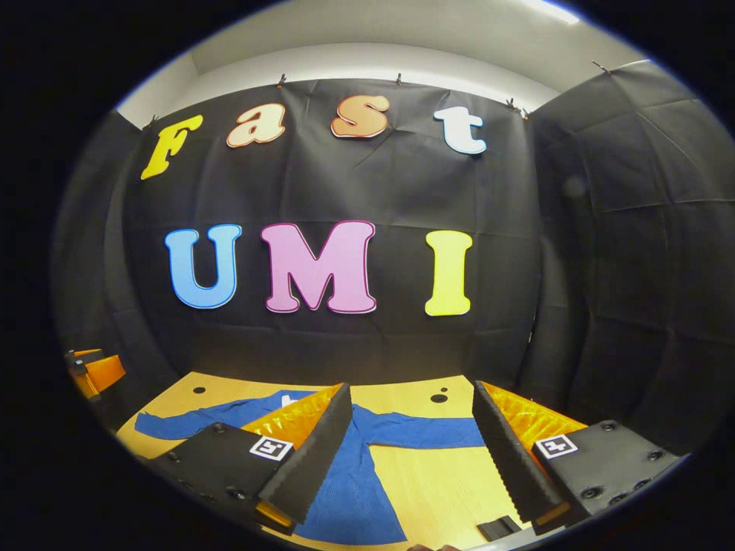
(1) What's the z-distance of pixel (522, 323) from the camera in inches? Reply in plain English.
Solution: As far as I can tell, pixel (522, 323) is 32.0 inches from the camera.
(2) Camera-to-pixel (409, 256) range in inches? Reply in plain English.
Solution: The range from the camera to pixel (409, 256) is 30.5 inches.
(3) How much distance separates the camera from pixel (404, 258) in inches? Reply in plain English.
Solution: The estimated depth of pixel (404, 258) from the camera is 30.5 inches.
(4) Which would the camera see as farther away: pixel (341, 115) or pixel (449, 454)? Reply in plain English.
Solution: Of pixel (341, 115) and pixel (449, 454), the one with the larger depth is pixel (341, 115).
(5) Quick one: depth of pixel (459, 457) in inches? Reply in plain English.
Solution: The range from the camera to pixel (459, 457) is 14.4 inches.
